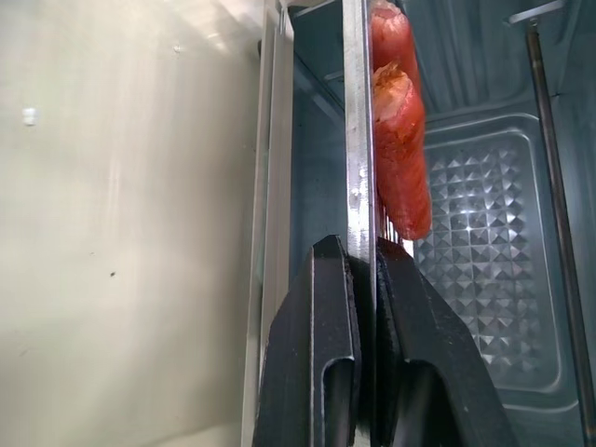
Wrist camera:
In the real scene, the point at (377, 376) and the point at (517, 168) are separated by 243 mm, point to point.
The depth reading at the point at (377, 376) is 67 mm.
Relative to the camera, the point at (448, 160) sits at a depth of 281 mm.
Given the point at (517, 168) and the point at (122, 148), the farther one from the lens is the point at (517, 168).
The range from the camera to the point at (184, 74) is 196 mm.
